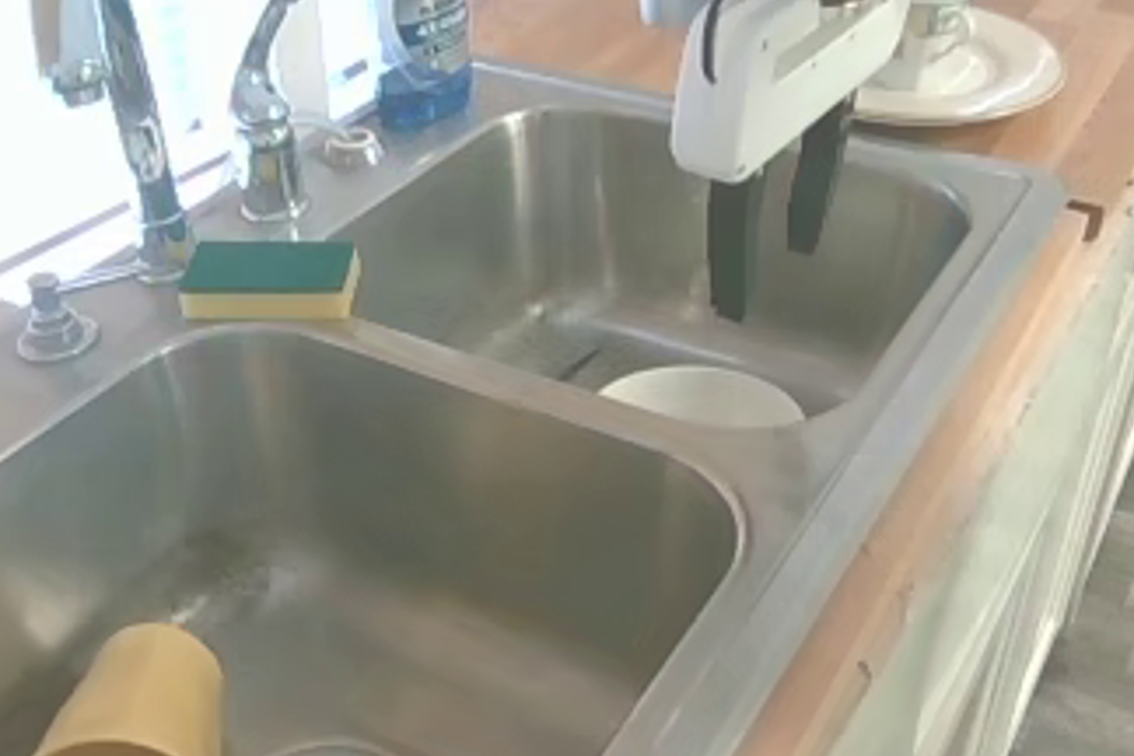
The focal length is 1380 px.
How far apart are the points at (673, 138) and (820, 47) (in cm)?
9.8
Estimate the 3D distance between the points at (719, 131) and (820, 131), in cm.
14.8
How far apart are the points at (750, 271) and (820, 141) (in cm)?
9.8
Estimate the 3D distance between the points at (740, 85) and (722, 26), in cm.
2.7
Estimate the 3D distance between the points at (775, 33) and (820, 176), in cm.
16.1
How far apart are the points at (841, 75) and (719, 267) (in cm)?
11.4
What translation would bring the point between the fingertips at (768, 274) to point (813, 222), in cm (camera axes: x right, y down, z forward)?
2.8, -3.0, 1.7
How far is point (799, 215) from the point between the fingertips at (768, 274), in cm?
4.5
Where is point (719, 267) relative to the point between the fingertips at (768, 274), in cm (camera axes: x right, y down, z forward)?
-3.3, -0.1, -4.6
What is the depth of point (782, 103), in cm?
64.0
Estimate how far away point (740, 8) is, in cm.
60.3
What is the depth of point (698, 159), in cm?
62.4
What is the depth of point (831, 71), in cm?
68.0
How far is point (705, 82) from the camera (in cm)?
60.8
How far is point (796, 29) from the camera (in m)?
0.63
